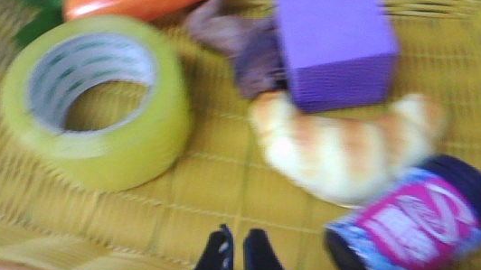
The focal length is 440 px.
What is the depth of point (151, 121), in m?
0.260
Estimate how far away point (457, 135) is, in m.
0.288
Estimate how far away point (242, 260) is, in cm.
9.5
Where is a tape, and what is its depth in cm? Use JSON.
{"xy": [87, 52], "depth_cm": 30.8}
